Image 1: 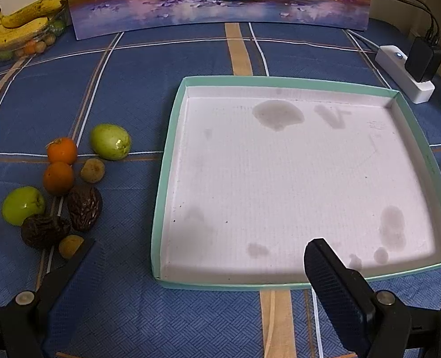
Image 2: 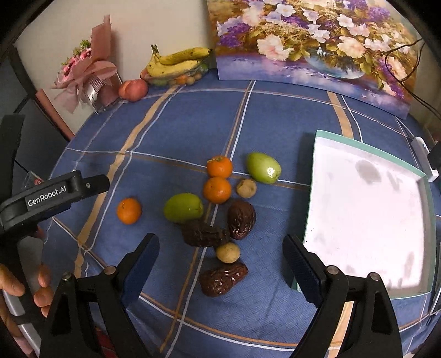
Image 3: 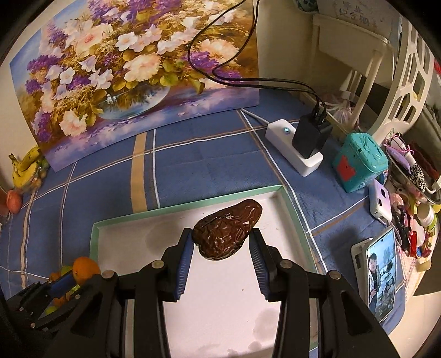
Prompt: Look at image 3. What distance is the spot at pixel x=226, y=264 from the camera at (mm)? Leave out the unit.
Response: 196

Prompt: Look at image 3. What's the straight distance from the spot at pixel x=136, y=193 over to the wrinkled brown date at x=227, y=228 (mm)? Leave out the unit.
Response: 196

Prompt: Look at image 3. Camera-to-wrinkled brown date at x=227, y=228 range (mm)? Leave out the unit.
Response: 108

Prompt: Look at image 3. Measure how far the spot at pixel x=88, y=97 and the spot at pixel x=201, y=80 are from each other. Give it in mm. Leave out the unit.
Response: 241

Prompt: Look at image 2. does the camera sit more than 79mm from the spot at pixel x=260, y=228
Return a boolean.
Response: True

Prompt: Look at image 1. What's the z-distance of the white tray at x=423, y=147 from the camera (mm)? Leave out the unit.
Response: 252

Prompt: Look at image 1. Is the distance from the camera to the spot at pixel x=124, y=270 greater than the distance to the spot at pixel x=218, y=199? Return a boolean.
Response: False

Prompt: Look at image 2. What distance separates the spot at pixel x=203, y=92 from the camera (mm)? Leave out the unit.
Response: 362

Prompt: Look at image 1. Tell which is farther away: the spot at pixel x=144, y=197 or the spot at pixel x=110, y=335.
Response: spot at pixel x=144, y=197

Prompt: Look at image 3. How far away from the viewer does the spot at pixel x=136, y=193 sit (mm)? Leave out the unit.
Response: 246

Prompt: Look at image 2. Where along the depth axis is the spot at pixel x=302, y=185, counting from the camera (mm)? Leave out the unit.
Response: 212

